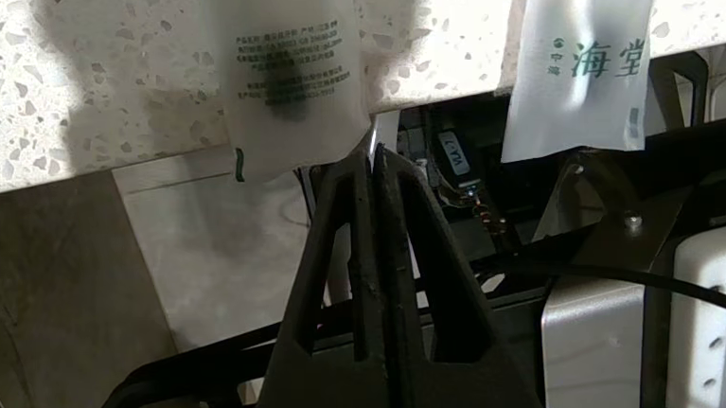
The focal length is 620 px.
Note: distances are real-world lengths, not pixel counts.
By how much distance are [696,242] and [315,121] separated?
0.251 m

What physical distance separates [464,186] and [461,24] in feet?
0.811

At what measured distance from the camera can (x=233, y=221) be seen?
1.210 metres

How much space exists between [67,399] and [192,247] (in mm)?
497

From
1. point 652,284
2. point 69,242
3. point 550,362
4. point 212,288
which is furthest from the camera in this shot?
point 212,288

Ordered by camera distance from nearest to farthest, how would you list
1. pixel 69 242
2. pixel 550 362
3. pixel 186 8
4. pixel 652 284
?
pixel 186 8 → pixel 652 284 → pixel 550 362 → pixel 69 242

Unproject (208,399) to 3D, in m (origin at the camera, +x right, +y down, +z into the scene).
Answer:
(-0.077, 0.097, 0.300)

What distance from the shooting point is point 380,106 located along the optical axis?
0.547ft

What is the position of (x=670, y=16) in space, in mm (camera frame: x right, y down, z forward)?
(81, -50, 168)

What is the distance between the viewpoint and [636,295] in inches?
11.88

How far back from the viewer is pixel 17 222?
28.01 inches

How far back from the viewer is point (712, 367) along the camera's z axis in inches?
13.55

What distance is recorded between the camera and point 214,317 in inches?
51.46

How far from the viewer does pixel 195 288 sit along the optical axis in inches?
49.80

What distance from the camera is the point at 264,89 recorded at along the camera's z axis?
0.465 feet

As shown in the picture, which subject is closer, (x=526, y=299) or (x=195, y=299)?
(x=526, y=299)

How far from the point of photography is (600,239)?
33.3 centimetres

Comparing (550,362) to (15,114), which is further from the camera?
(550,362)

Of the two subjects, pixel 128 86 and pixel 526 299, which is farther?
pixel 526 299

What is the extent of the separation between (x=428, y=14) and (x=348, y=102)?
0.032 metres

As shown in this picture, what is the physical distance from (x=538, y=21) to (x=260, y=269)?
1.163 metres

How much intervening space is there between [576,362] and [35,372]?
2.048 feet

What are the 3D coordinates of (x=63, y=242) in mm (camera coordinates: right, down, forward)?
(-424, 55, 842)
